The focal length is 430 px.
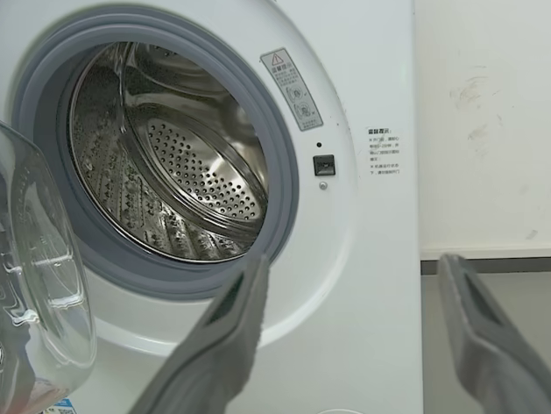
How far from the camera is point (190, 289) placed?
22.57 inches

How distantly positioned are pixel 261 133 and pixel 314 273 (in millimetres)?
172

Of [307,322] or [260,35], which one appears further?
[307,322]

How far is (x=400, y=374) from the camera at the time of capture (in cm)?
52.1

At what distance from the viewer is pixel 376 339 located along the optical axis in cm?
51.0

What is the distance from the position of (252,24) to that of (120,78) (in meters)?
0.529

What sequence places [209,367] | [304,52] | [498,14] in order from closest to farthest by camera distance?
[209,367]
[304,52]
[498,14]

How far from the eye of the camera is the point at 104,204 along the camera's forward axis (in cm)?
64.8

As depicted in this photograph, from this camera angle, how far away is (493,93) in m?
0.902

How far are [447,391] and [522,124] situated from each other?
1.967 feet

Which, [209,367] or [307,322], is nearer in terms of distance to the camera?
[209,367]

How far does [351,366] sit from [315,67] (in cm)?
35.9

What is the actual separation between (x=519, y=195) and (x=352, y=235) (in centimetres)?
69.4

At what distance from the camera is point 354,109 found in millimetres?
417

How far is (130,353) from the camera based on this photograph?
2.032ft

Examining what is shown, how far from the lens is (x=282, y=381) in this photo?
57.4 cm

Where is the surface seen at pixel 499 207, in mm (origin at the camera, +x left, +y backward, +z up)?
(-536, -979, 2)

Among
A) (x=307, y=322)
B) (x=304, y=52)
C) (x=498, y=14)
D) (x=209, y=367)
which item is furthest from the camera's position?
(x=498, y=14)

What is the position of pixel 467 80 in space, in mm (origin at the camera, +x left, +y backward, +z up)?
(-412, -909, 276)

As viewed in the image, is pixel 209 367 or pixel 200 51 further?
pixel 200 51

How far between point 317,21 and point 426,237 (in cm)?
77.5

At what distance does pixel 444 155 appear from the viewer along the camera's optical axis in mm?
975

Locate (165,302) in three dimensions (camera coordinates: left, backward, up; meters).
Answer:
(0.145, -0.592, -0.126)
